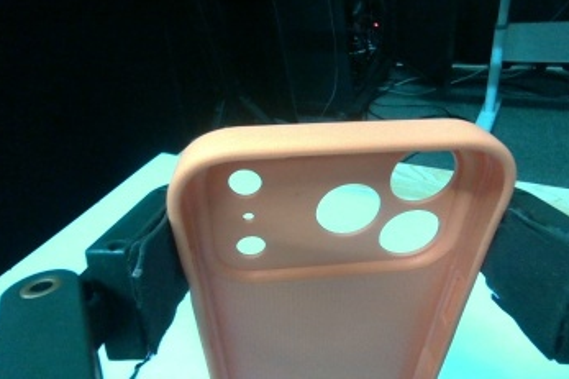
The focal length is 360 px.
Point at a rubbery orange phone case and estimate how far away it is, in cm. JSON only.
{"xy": [320, 305], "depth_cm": 9.7}
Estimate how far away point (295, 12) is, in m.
1.272
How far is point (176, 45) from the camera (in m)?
1.314
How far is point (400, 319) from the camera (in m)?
0.102
